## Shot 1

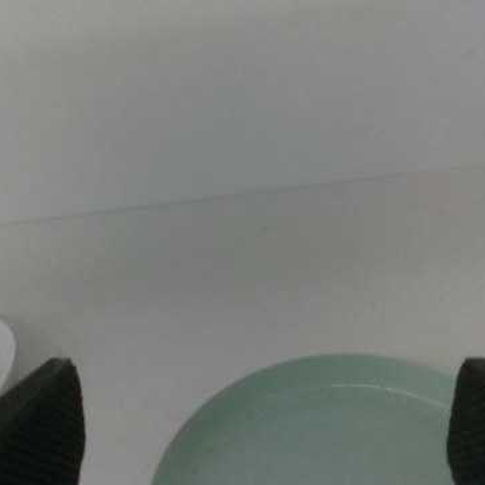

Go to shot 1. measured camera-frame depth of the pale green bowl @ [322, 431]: 33 cm
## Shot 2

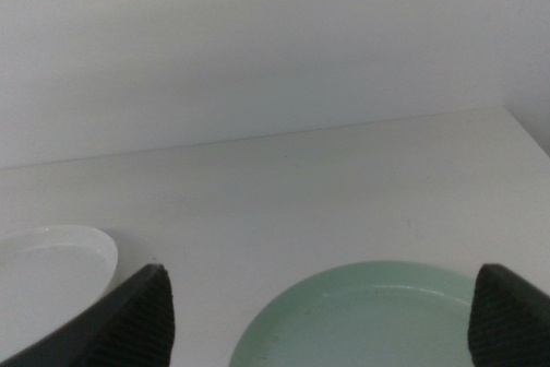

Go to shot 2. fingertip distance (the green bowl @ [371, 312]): 24 cm
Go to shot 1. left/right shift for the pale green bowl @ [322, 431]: right: 4 cm
